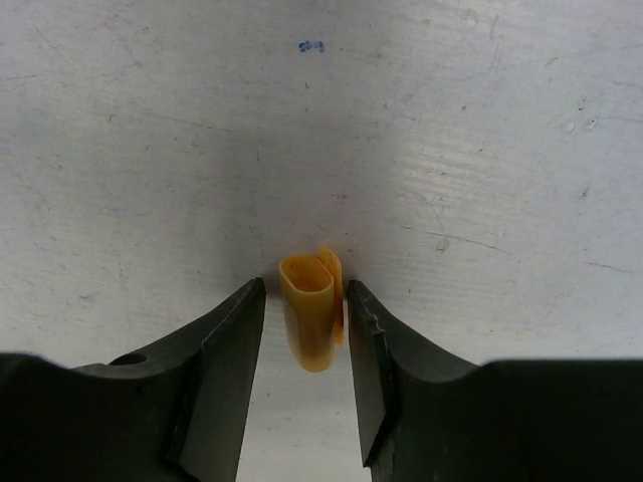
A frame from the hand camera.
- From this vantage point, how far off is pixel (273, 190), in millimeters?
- 129 mm
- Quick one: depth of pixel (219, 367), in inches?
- 3.5 in
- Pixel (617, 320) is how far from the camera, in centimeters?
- 15.2 cm
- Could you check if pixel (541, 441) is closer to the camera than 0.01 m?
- no
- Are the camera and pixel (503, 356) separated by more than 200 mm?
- no
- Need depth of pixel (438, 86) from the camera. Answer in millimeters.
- 110 mm
